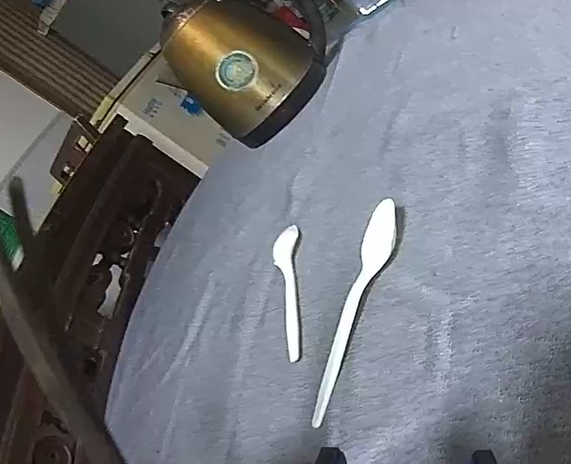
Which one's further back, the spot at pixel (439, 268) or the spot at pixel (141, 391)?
The spot at pixel (141, 391)
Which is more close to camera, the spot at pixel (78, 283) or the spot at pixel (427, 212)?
The spot at pixel (427, 212)
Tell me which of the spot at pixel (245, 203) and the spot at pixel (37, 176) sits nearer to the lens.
The spot at pixel (245, 203)
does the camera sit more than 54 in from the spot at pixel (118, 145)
No
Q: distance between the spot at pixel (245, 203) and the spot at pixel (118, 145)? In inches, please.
21.4 in
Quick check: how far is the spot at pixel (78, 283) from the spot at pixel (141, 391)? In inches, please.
11.2 in
